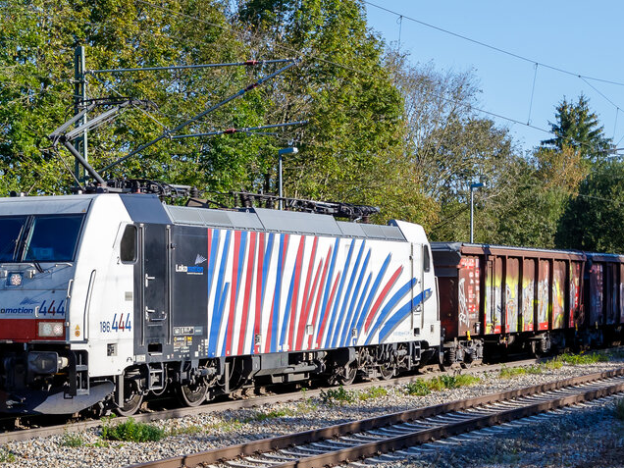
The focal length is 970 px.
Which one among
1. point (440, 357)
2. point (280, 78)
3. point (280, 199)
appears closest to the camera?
point (280, 199)

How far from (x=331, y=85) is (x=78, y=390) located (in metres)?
27.8

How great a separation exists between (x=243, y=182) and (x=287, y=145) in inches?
180

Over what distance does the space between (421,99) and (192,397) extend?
4114 centimetres

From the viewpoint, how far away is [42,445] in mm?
12583

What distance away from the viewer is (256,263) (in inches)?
679

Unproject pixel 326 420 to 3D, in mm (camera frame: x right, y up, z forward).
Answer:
(226, -2936, 15334)

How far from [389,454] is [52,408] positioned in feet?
15.4

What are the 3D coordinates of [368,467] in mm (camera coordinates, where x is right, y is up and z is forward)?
(674, -2783, 11597)

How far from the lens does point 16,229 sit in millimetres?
14642

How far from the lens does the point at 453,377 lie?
69.3 feet

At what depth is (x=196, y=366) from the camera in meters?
15.9

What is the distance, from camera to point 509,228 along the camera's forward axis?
62.8 meters

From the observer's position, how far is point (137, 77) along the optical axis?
33.9 metres

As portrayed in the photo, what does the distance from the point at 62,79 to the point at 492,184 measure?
33.3 m

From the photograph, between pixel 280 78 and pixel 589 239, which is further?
pixel 589 239

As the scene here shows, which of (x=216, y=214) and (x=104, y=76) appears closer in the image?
(x=216, y=214)

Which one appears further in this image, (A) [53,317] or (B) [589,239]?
(B) [589,239]

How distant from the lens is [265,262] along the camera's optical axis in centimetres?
1748

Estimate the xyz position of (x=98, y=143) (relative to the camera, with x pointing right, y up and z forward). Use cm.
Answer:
(-663, 281, 3034)

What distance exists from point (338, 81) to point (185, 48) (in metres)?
6.83

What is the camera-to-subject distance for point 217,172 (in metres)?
33.6

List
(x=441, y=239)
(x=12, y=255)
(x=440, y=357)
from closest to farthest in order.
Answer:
(x=12, y=255) < (x=440, y=357) < (x=441, y=239)
